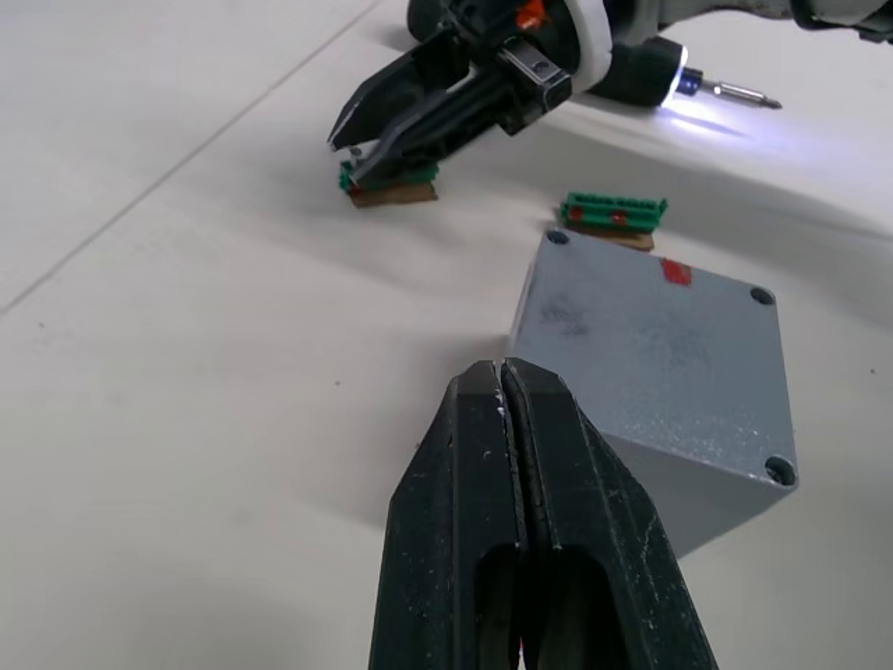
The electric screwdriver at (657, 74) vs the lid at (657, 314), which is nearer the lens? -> lid
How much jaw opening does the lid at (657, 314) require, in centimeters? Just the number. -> 7
